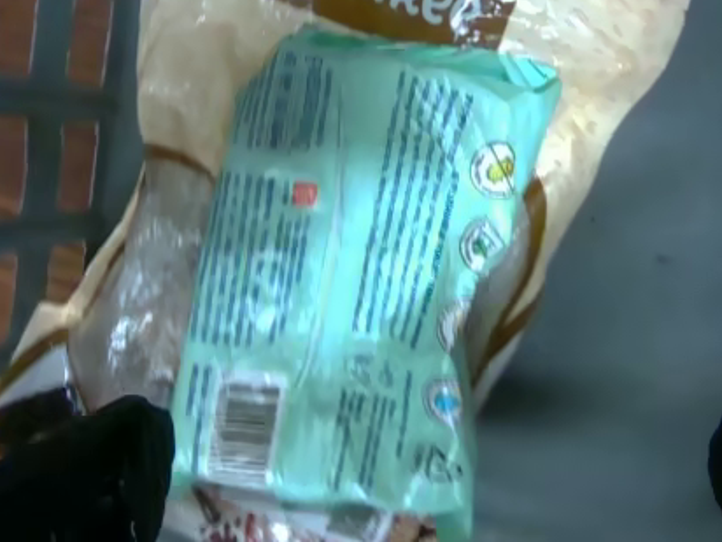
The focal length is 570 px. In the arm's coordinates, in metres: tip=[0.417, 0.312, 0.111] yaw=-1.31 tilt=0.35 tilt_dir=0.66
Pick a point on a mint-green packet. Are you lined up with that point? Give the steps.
Mint-green packet: pixel (363, 262)
Going straight down, the gripper lands at: (453, 356)
Gap right in the image ~ -0.021 m
Gap up in the image ~ 0.020 m
Image right, in the arm's axes = (cos(yaw), sin(yaw)) = (cos(-1.31), sin(-1.31)) = (0.258, -0.966)
Image up, in the arm's axes = (-sin(yaw), cos(yaw)) = (0.966, 0.258)
Move = gap right * image right + gap up * image up = -0.021 * (0.258, -0.966) + 0.020 * (0.966, 0.258) = (0.014, 0.025) m
Goal = tip + move = (0.417, 0.312) + (0.014, 0.025) = (0.431, 0.337) m
Distance to move = sqrt(0.014**2 + 0.025**2) = 0.029 m
Lined up (within 0.02 m)? 0.029 >= 0.02, so no
